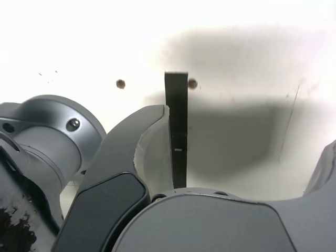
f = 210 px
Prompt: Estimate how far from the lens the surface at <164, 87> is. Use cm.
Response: 18.3 cm.

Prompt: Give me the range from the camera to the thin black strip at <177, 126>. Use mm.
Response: 201 mm.

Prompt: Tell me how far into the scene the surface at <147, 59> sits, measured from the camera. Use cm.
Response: 17.2 cm.

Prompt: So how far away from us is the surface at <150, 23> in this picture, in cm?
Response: 15.8 cm.

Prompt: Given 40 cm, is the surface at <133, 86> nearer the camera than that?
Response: Yes.

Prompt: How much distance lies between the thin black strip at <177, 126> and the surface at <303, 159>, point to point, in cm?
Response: 13.0 cm.

